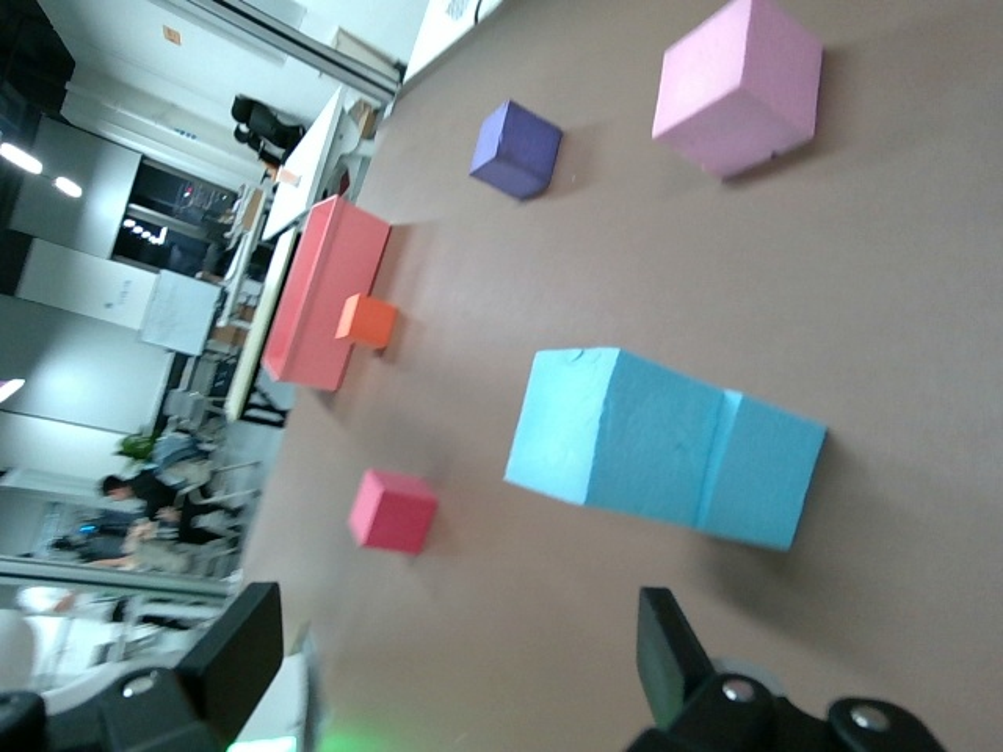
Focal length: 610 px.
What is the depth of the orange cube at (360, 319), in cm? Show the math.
Real size ≈ 8.0 cm
Edges: (341, 313), (392, 329)
Size in the image = √((392 - 341)² + (329 - 313)²) = 53 px
Depth = focal length × real size / size in the image = 610 × 8.0 / 53 = 92.1 cm
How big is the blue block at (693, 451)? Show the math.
Real size ≈ 13.8 cm
Edges: (522, 407), (809, 481)
Size in the image = √((809 - 522)² + (481 - 407)²) = 296 px
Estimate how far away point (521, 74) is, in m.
0.753
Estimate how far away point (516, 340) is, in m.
0.570
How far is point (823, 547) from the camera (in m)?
0.267
